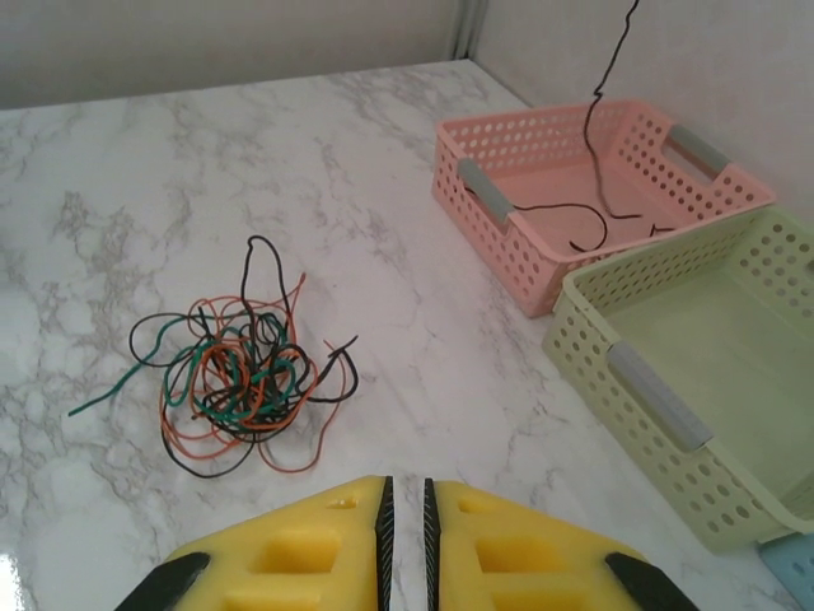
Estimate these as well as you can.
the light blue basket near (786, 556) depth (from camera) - 32 centimeters.
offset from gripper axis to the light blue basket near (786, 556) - 24 centimeters right; 21 centimeters down.
